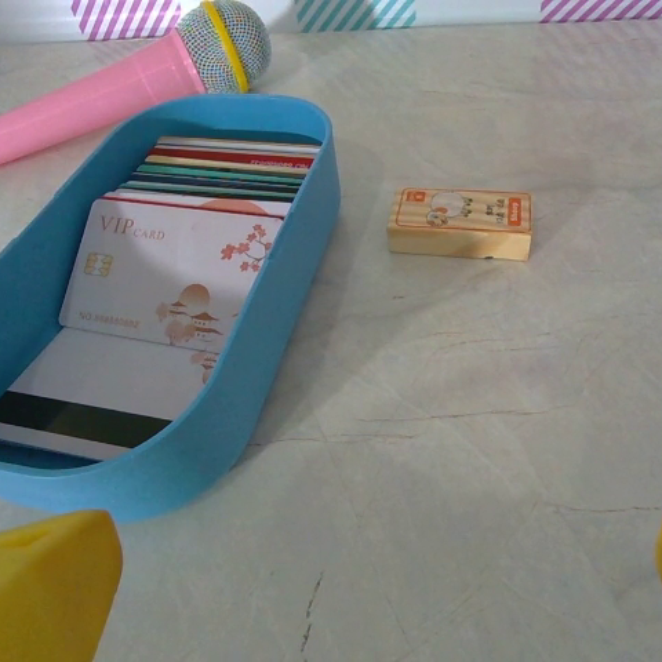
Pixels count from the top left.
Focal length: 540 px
Looking at the image, how far left or right of the fingertips is the small wooden block at (435, 221)? Right 2.2 centimetres.
For a student exercise: find the displacement, in the gripper frame, from the fingertips to the pink toy microphone at (217, 51). Left 9.6 centimetres / up 8.1 centimetres / forward 28.2 centimetres.
Vertical misalignment, gripper frame, to the small wooden block at (435, 221): how much and which way? Up 1.2 centimetres.
How far to the left or right of where the gripper is pointing is the blue tray at (0, 323)? Left 13.7 centimetres.
